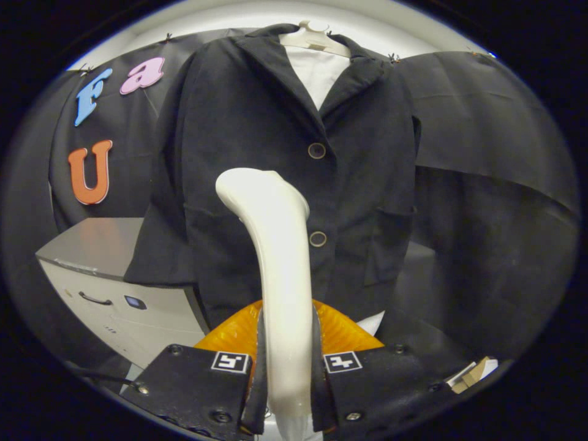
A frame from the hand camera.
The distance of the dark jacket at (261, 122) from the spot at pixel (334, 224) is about 17cm.
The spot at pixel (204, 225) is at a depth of 22cm.
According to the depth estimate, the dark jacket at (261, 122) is 21cm from the camera.
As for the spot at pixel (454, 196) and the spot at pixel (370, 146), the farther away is the spot at pixel (454, 196).
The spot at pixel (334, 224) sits 24cm from the camera.
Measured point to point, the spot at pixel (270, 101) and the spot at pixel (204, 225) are 20cm apart.
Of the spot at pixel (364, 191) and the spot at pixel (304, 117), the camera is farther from the spot at pixel (364, 191).
